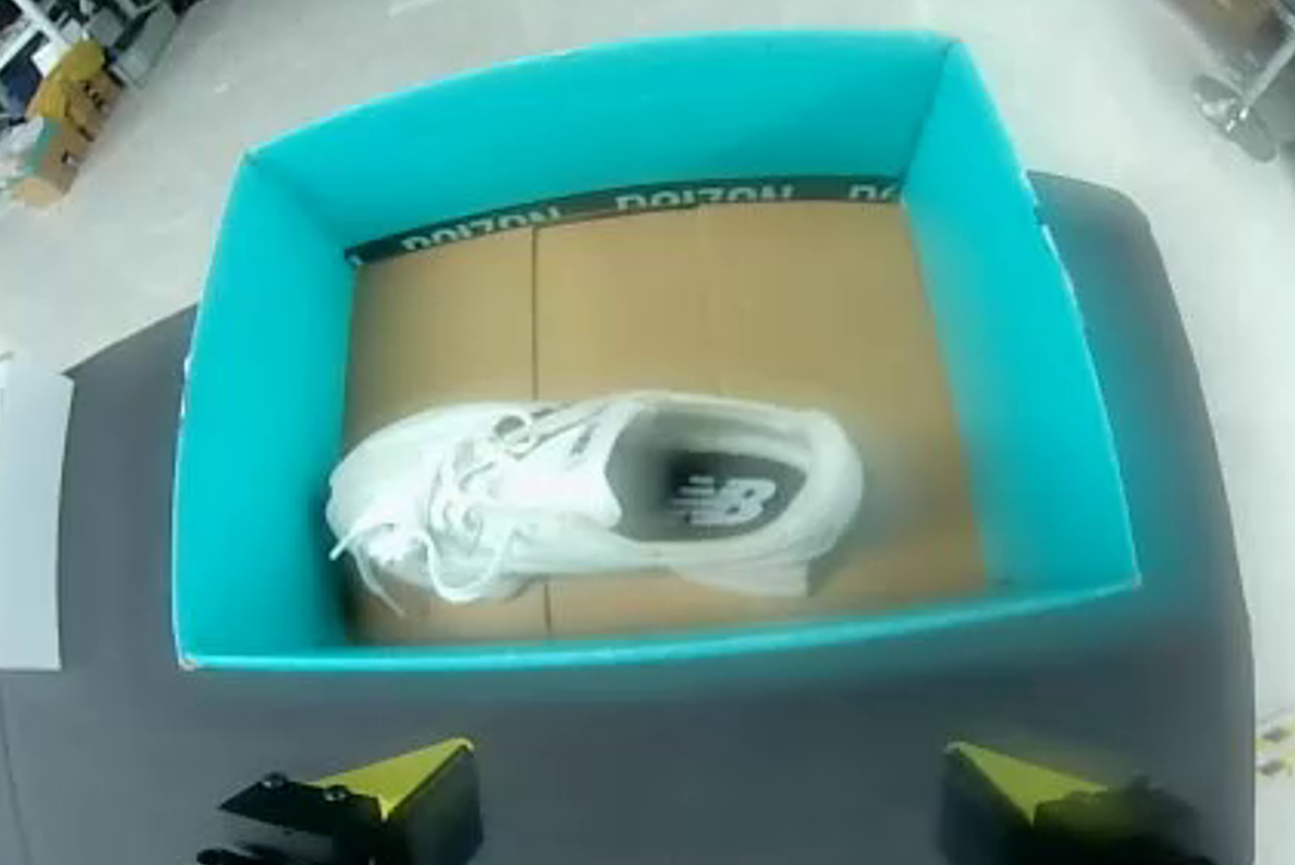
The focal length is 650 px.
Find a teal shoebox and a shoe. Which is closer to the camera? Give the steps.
Teal shoebox: pixel (653, 124), depth ≈ 31.7 cm
Shoe: pixel (469, 503), depth ≈ 27.8 cm
Comparison: 27.8 < 31.7
Closer to the camera: shoe
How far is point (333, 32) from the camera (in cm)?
143.1
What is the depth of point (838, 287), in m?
0.389
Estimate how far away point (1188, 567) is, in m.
0.362
